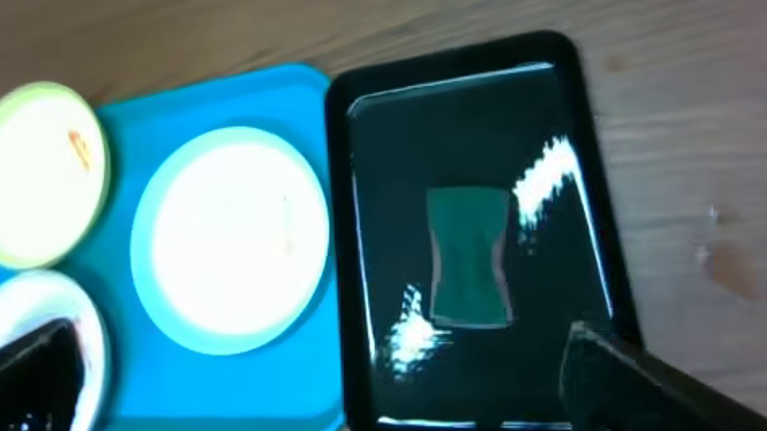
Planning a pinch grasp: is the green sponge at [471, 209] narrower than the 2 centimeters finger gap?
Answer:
Nope
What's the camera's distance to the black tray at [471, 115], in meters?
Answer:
The camera is 0.408 meters from the black tray at [471, 115].
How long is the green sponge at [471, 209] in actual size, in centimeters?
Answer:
Estimated 9.6 centimeters.
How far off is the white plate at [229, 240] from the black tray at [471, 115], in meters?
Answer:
Around 0.225 meters, point to point.
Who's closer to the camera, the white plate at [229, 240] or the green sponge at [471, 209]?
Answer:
That would be the green sponge.
